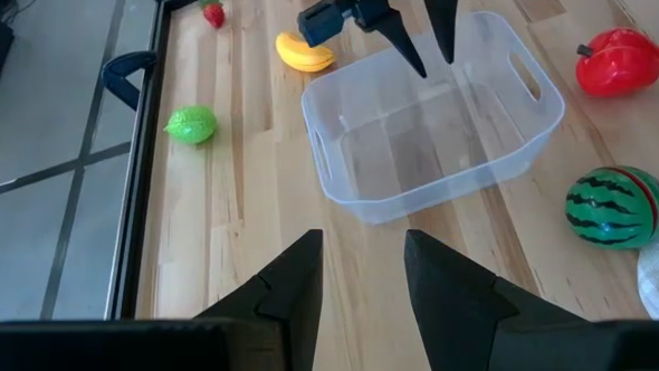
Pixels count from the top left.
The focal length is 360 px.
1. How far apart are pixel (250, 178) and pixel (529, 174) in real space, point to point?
Roughly 289 mm
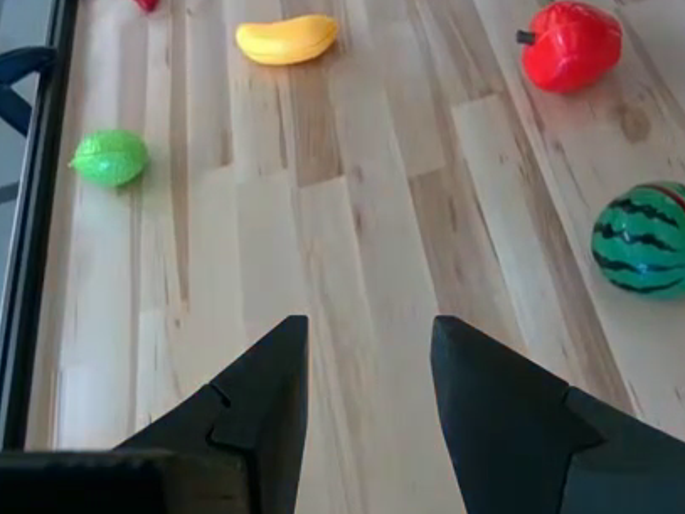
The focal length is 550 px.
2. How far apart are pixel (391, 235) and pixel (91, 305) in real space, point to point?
Roughly 238 mm
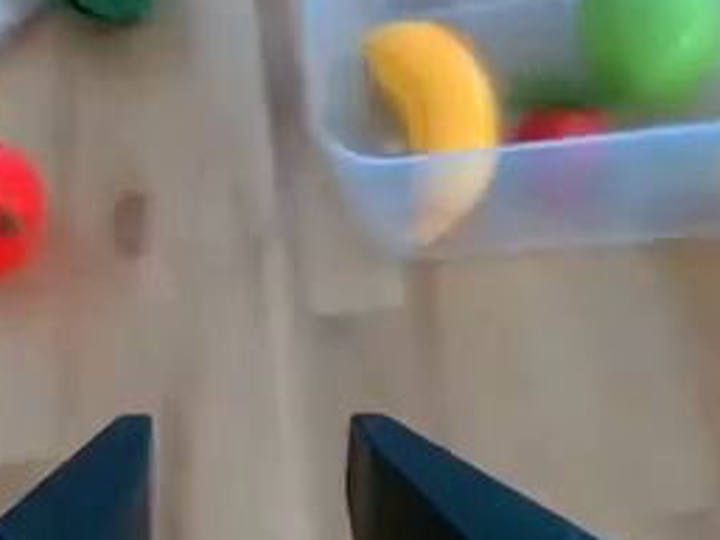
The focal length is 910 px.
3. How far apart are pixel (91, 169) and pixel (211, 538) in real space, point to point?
Roughly 177 mm
